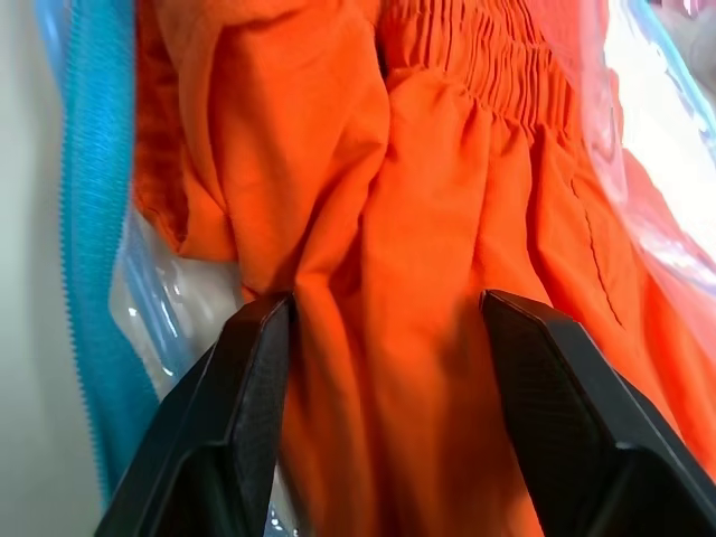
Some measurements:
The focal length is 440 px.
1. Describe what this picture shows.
Two black gripper fingers reach over a gathered orange garment, with a blue fabric strip and clear plastic around it.
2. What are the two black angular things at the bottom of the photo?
Gripper fingers
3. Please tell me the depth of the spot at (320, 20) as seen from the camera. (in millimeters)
92
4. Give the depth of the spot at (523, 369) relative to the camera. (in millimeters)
80
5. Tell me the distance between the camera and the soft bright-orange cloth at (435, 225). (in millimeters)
104
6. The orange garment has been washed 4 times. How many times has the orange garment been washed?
4 times
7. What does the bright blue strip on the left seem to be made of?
It seems to be made of woven fabric.
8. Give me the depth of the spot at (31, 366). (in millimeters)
84
